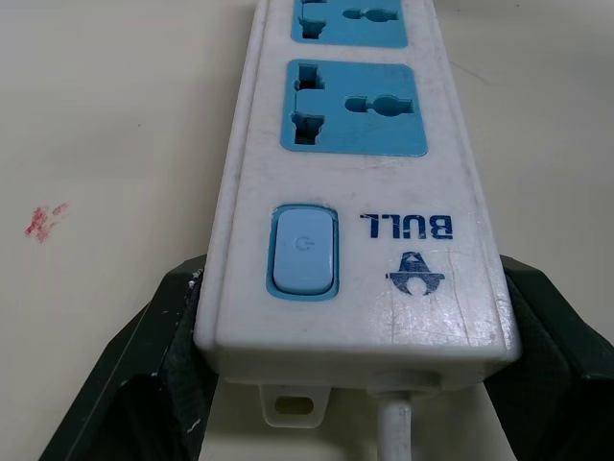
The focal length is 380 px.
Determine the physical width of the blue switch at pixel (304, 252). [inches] 0.4 in
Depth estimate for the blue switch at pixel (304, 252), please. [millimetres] 71 mm
